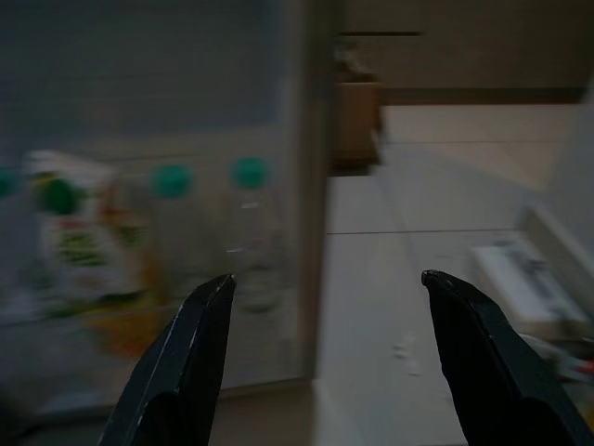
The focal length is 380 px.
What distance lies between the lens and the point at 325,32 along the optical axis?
294 mm

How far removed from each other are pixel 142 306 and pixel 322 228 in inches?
7.77

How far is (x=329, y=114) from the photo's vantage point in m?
0.343

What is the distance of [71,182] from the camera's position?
275 mm

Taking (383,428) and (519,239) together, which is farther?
(519,239)

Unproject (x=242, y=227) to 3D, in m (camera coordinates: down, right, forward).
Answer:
(0.008, -0.045, 0.324)

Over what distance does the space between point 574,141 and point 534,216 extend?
0.646 ft

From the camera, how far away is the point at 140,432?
0.064 meters

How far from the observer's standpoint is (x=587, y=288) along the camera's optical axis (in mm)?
818

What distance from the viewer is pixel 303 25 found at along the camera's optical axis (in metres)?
0.275

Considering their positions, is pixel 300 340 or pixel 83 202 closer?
pixel 83 202

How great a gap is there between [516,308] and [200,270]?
67.6 cm

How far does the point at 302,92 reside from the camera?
30.5 centimetres

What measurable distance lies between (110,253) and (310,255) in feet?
0.703

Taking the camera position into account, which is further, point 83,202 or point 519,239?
point 519,239

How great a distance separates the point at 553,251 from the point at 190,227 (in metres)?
0.922

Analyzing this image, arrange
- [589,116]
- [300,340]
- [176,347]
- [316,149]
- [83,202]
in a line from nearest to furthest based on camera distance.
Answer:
1. [176,347]
2. [83,202]
3. [316,149]
4. [300,340]
5. [589,116]

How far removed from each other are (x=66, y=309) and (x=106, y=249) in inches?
3.68

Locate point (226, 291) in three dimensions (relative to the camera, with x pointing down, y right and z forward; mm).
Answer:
(20, -19, 103)

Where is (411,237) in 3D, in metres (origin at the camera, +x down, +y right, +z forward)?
(0.052, 0.302, 0.986)

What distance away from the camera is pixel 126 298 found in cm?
32.4

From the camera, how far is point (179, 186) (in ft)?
0.964

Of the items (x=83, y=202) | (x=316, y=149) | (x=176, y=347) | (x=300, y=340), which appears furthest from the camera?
(x=300, y=340)
